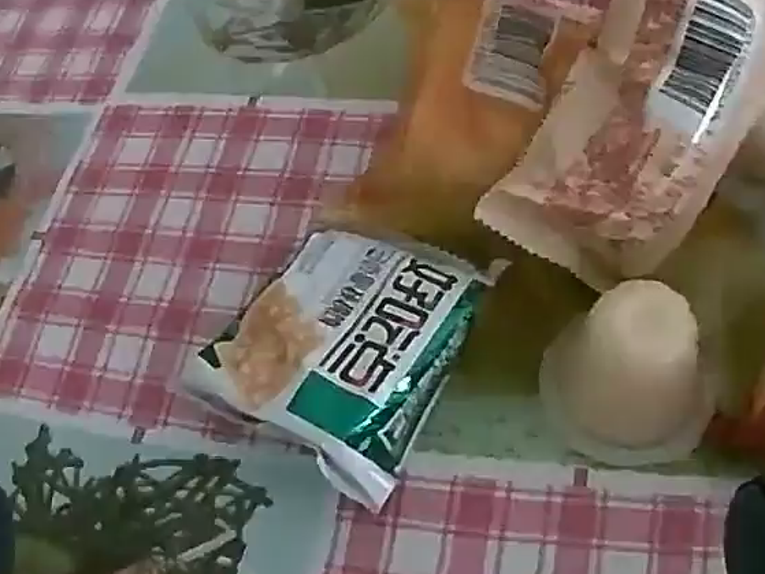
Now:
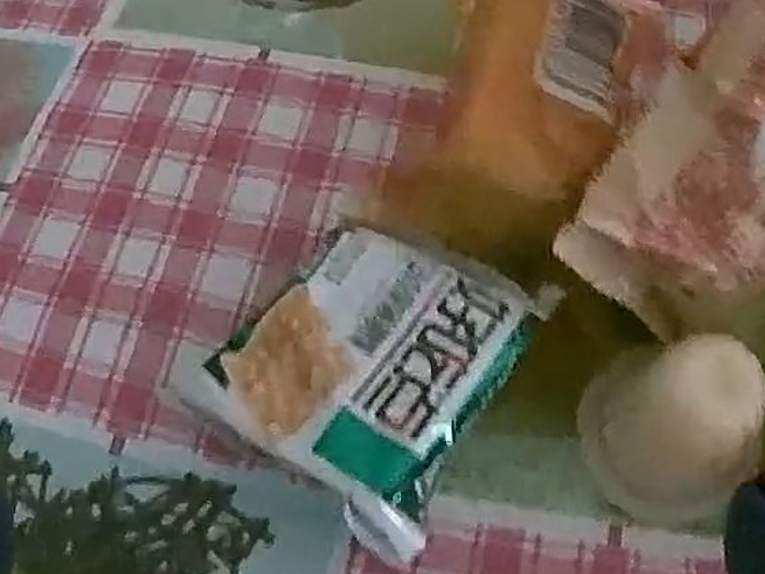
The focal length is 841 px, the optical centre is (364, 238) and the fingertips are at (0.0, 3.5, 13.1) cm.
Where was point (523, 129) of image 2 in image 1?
[459, 126]
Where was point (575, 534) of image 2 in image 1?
[543, 479]
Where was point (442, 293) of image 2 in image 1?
[397, 272]
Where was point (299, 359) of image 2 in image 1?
[277, 340]
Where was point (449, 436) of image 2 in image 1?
[407, 389]
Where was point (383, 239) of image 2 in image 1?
[350, 235]
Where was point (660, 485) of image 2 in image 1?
[618, 429]
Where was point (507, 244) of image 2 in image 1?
[460, 229]
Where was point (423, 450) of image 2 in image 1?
[382, 401]
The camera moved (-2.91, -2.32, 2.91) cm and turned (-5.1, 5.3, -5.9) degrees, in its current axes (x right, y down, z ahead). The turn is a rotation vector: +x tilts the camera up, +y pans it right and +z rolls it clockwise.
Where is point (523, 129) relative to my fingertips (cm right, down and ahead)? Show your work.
Match in image 1: (459, 126)
Lens distortion: small
Corrected for the turn = (459, 126) rotated by (5.1, -5.3, 5.9) degrees = (397, 56)
Shift in x = 397 - 523 = -126 px
Pixels from centre = 397 - 364 = 33 px
Depth = (focal length · move right - pixels from centre · move ahead) / shift = (841 · (-2.91) - 33 · 2.91) / (-126) = (-2447.31 - 96.03) / (-126) = -2543.34 / (-126) = 20.2 cm
Right of the camera = (x - centre x) · depth / focal length = (523 - 364) · 20.2 / 841 = 3.8 cm
Down from the camera = (y - centre y) · depth / focal length = (129 - 238) · 20.2 / 841 = -2.6 cm
From the fingertips = (right, down, depth) - fingertips = (3.8, -2.6, 20.2) - (0.0, 3.5, 13.1) = (3.8, -6.1, 7.1) cm
Between the fingers? no
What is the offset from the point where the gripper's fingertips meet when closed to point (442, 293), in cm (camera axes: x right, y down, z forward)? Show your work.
Match in image 1: (397, 272)
Lens distortion: small
Corrected for the turn = (397, 272) rotated by (5.1, -5.3, 5.9) degrees = (319, 196)
Shift in x = 319 - 442 = -123 px
Pixels from centre = 319 - 364 = -45 px
Depth = (focal length · move right - pixels from centre · move ahead) / shift = (841 · (-2.91) - (-45) · 2.91) / (-123) = (-2447.31 - (-130.95)) / (-123) = -2316.36 / (-123) = 18.8 cm
Right of the camera = (x - centre x) · depth / focal length = (442 - 364) · 18.8 / 841 = 1.7 cm
Down from the camera = (y - centre y) · depth / focal length = (293 - 238) · 18.8 / 841 = 1.2 cm
From the fingertips = (right, down, depth) - fingertips = (1.7, 1.2, 18.8) - (0.0, 3.5, 13.1) = (1.7, -2.3, 5.7) cm
Between the fingers? no
